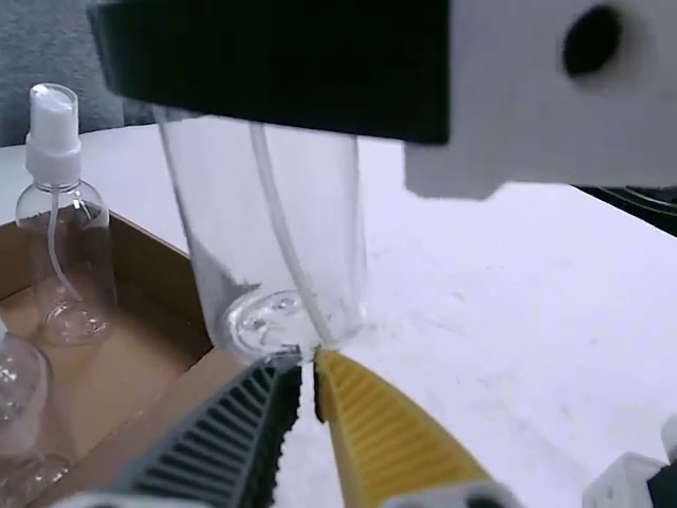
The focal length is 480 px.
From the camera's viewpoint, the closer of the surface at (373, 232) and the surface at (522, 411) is the surface at (522, 411).
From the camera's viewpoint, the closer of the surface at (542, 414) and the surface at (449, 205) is the surface at (542, 414).
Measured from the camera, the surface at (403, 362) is 33.4 cm away.
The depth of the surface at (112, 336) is 29.8 cm.
